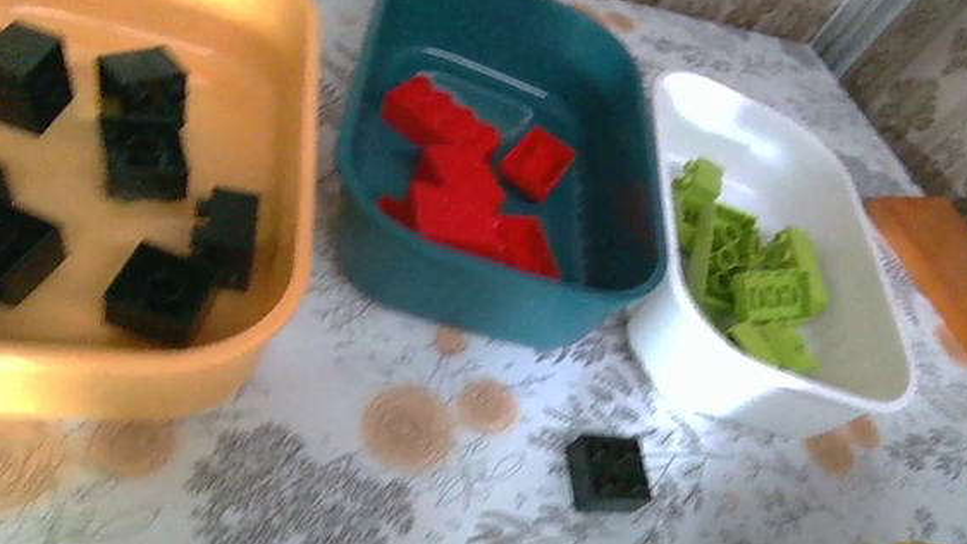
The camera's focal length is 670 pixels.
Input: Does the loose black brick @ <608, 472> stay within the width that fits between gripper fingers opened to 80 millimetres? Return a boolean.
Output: true
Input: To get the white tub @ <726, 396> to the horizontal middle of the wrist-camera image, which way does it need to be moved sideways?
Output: left
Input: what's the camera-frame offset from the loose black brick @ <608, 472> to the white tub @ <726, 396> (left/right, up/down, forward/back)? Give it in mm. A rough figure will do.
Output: right by 67, up by 30 and forward by 44
